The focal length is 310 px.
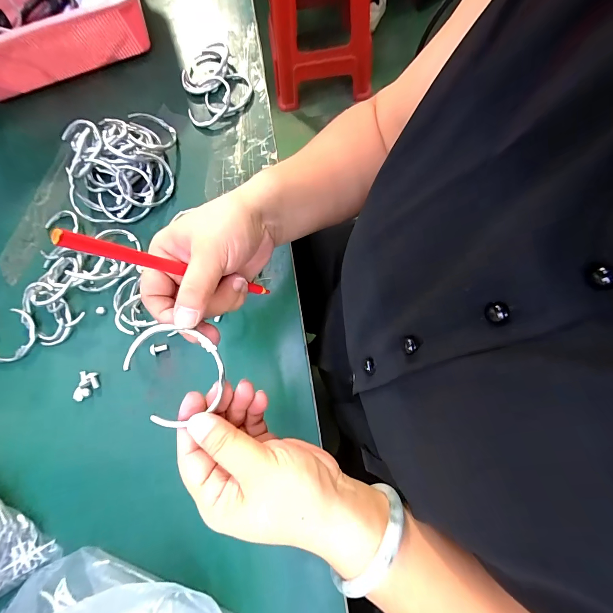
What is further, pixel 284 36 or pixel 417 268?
pixel 284 36

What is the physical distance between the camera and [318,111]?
1358 mm

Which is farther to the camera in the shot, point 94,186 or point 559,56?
point 94,186

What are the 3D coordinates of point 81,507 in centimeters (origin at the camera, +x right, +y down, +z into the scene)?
(-23.4, 21.0, 31.6)

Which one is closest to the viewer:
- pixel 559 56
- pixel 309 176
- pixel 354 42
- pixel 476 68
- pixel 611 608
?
pixel 611 608

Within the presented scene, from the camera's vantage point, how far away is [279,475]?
0.563 ft

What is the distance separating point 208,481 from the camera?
18.1 centimetres

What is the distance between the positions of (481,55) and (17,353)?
1.645 ft

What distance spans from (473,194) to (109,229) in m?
0.395

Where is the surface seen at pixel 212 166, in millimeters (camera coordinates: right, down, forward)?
(-125, -184, 412)

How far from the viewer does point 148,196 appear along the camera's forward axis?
0.387m

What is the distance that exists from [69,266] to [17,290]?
78 mm

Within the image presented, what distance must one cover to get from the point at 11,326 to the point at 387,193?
1.470 feet

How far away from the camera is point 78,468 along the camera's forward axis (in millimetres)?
327

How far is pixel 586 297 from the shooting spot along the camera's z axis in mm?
130

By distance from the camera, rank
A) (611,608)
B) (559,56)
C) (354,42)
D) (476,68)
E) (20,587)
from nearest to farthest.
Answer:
(611,608) < (559,56) < (476,68) < (20,587) < (354,42)

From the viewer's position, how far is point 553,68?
14.6cm

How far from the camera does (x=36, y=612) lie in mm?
280

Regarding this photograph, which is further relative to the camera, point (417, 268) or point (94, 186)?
point (94, 186)

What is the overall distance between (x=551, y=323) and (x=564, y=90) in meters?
0.107

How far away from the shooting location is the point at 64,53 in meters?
0.411

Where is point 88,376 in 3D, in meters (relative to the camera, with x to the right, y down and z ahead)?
(-0.242, 0.079, 0.340)

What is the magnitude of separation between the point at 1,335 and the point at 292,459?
15.84 inches
